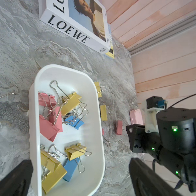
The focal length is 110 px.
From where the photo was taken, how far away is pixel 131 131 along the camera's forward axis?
0.341m

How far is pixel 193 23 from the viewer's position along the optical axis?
1.946 ft

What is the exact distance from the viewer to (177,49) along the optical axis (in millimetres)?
646

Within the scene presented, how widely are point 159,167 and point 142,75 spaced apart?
498mm

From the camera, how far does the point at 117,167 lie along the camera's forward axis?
0.416m

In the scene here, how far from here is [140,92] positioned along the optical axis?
73.9 cm

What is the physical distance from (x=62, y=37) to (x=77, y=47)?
0.058 metres

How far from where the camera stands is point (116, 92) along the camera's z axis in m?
0.509

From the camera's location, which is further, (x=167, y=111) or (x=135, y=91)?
(x=135, y=91)

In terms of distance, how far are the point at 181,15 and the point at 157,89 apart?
13.06 inches

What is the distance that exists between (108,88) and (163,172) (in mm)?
538

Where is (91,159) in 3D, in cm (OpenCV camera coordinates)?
(-1.7, 14.2, 27.1)

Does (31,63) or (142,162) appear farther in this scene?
(31,63)

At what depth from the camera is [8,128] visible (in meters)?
0.171

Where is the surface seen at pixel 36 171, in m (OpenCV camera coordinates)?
(-0.091, 0.101, 0.146)

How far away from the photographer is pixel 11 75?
18.9cm

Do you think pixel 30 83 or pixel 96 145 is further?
pixel 96 145
